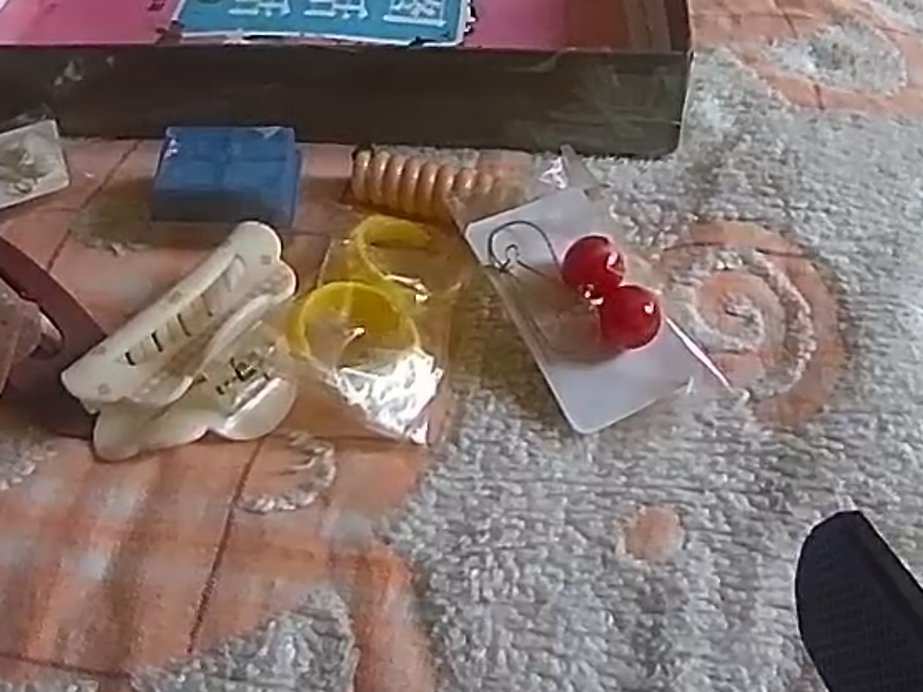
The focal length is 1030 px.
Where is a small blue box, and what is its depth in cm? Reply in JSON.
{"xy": [228, 177], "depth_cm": 30.1}
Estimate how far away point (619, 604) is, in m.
0.22
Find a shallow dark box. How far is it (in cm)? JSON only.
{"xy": [617, 102], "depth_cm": 32.7}
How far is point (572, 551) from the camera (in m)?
0.23
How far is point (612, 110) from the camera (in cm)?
32.9
